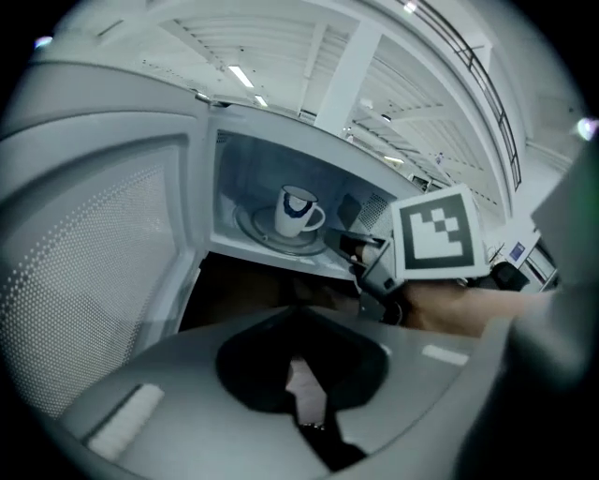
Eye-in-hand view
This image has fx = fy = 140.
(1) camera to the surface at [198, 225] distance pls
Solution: It's roughly 17.7 cm from the lens.
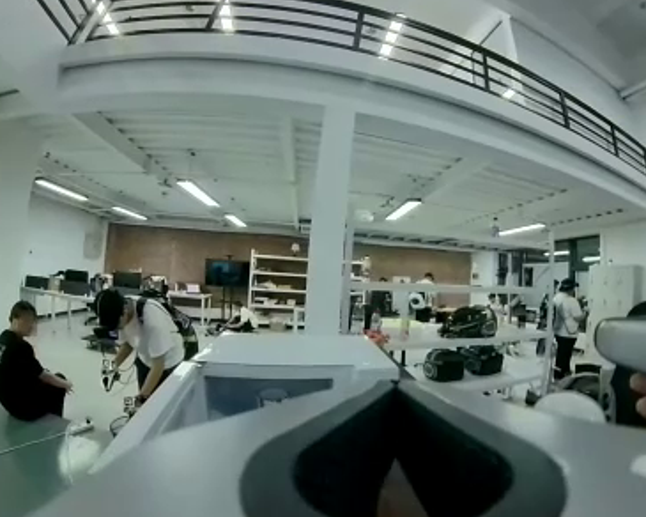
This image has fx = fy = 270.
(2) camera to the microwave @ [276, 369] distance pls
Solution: It's roughly 53.2 cm from the lens.
